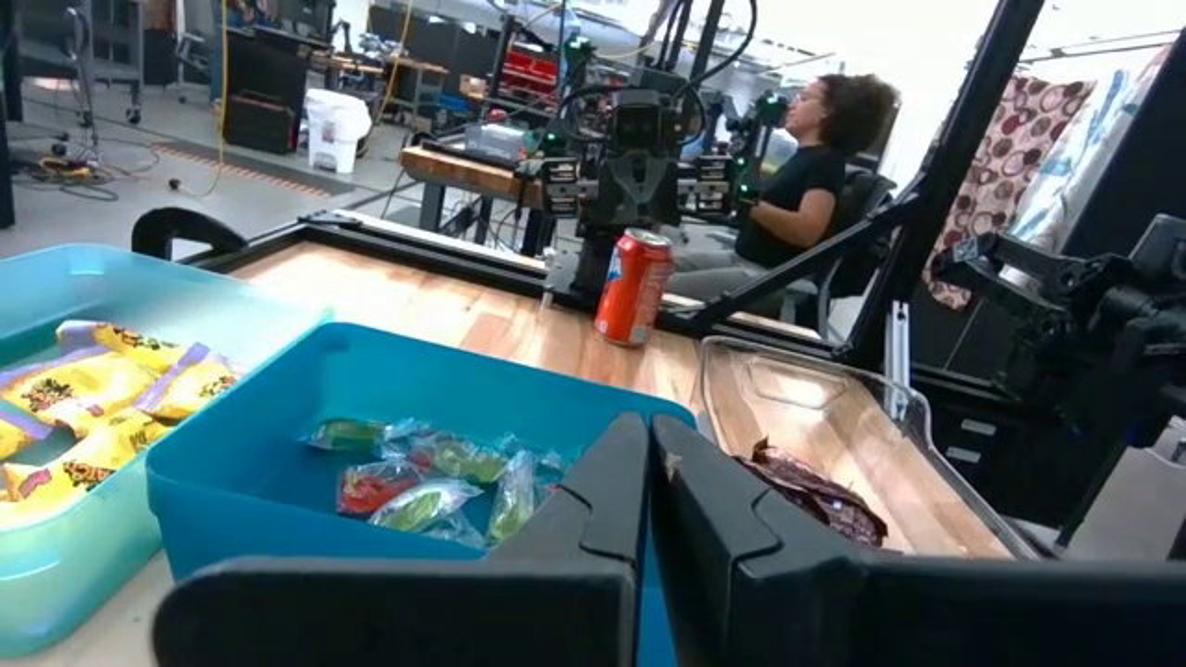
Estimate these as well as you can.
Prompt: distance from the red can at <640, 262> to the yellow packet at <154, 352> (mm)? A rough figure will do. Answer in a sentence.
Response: The straight-line distance between the red can at <640, 262> and the yellow packet at <154, 352> is 427 mm.

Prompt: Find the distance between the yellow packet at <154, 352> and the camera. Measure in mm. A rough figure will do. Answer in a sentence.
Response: The camera sees the yellow packet at <154, 352> at a depth of 386 mm.

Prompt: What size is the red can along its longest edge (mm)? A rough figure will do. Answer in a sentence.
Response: The longest visible dimension of the red can is 124 mm.

